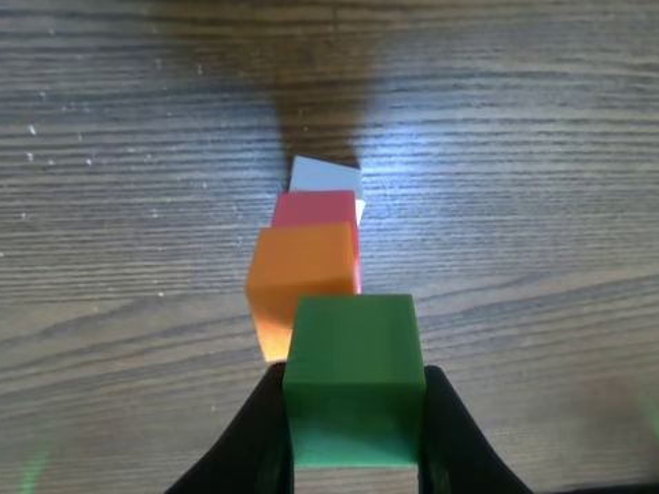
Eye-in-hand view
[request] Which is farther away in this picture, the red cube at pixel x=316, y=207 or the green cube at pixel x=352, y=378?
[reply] The red cube is the farther one.
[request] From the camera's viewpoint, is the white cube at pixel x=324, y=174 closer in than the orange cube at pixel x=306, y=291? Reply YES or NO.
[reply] NO
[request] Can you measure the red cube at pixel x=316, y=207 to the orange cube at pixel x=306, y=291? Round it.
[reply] They're about 4 centimetres apart.
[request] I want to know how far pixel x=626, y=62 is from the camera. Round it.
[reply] 15 centimetres from the camera.
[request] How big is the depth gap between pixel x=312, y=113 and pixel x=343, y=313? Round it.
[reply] Depth difference is 7 centimetres.
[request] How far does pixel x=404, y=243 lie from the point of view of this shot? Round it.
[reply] The camera is 19 centimetres from pixel x=404, y=243.
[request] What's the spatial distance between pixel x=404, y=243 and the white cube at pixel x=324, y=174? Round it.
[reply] 5 centimetres or so.
